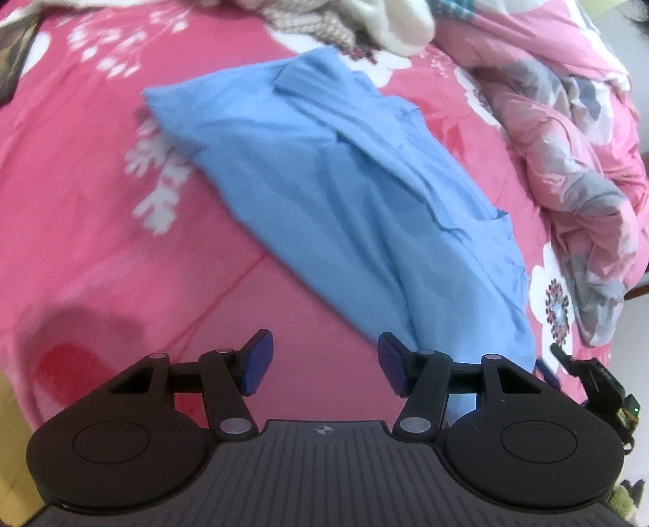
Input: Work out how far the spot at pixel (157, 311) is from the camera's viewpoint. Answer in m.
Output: 0.155
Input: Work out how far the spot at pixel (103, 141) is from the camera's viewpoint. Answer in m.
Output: 0.156
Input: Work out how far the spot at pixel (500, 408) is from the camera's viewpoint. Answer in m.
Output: 0.063
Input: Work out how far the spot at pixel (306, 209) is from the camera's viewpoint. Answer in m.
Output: 0.221
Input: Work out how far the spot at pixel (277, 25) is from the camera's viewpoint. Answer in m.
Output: 0.275
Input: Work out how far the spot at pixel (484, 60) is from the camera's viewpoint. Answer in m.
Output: 0.465
